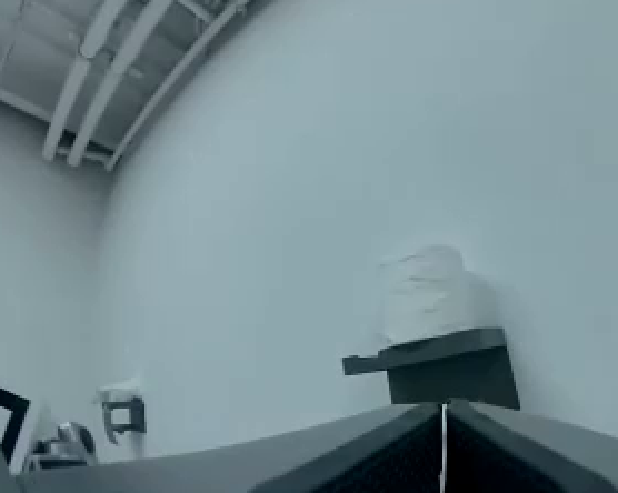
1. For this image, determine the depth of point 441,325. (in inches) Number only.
11.9
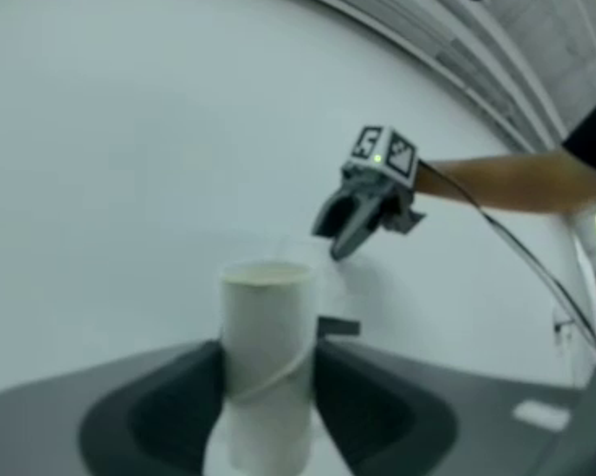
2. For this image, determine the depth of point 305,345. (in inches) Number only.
3.6
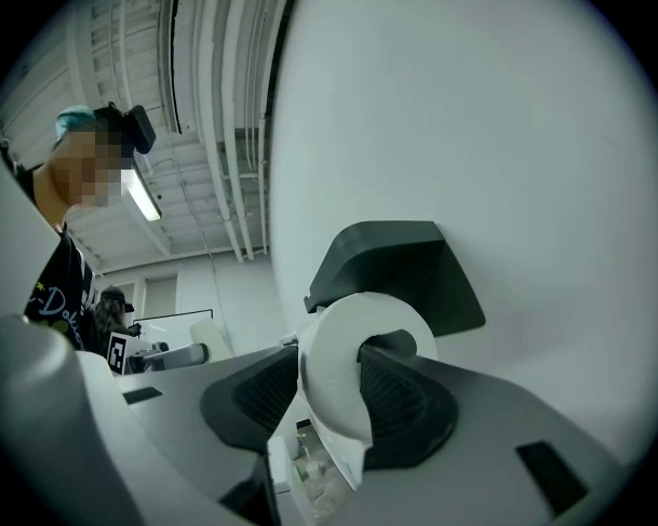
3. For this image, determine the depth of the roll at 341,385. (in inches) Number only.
3.7
